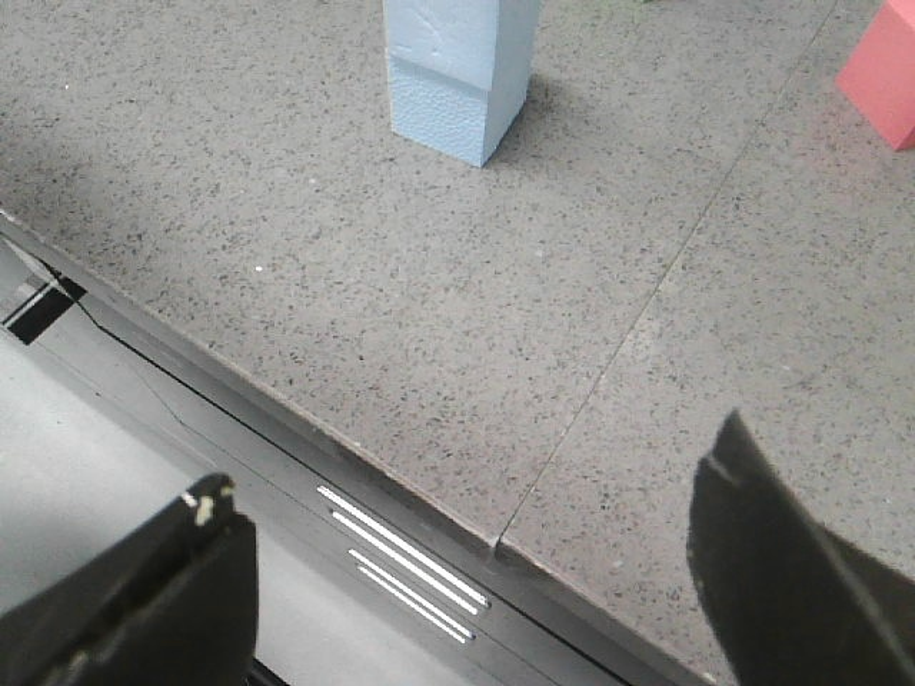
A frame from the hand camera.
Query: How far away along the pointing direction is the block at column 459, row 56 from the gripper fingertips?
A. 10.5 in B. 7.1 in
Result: A
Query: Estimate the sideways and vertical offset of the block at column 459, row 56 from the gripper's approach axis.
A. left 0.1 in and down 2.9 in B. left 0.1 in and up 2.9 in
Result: B
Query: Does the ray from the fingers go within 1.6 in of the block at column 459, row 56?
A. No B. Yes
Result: A
